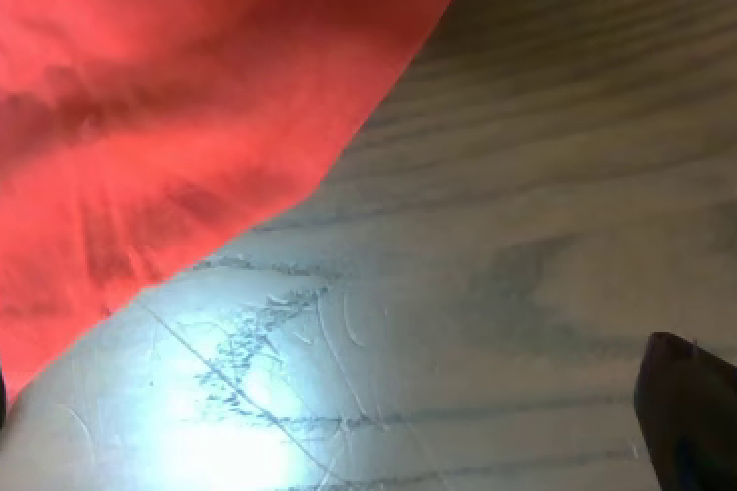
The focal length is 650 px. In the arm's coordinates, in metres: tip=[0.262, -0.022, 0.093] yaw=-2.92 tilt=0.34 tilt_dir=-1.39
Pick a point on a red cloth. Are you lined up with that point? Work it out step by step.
Red cloth: pixel (62, 10)
Going straight down, the gripper lands at: (311, 236)
Offset right in the image ≈ -0.074 m
Offset up in the image ≈ 0.068 m
Image right, in the arm's axes = (cos(yaw), sin(yaw)) = (cos(-2.92), sin(-2.92)) = (-0.976, -0.220)
Image up, in the arm's axes = (-sin(yaw), cos(yaw)) = (0.220, -0.976)
Move = offset right × image right + offset up × image up = -0.074 × (-0.976, -0.220) + 0.068 × (0.220, -0.976) = (0.087, -0.050) m
Goal = tip + move = (0.262, -0.022) + (0.087, -0.050) = (0.349, -0.072) m
Length of the move = √(0.087² + (-0.050)²) = 0.100 m
Lined up (within 0.02 m)? 0.100 ≥ 0.02, so no
